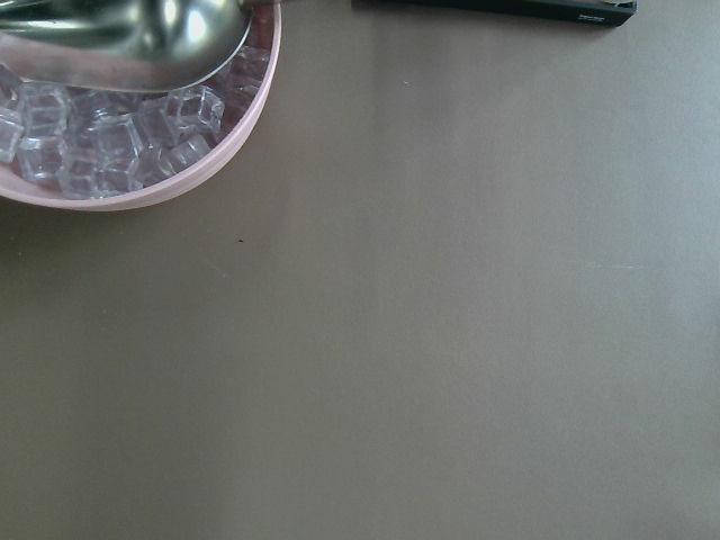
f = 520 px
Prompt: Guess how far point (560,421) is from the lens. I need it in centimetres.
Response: About 35.2 cm

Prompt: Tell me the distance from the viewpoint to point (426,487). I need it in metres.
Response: About 0.339 m

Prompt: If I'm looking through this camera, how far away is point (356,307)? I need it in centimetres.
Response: About 35.2 cm

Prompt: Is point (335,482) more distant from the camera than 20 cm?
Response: Yep

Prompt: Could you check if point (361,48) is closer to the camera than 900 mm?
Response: Yep

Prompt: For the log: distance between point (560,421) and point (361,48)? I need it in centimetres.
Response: About 29.8 cm

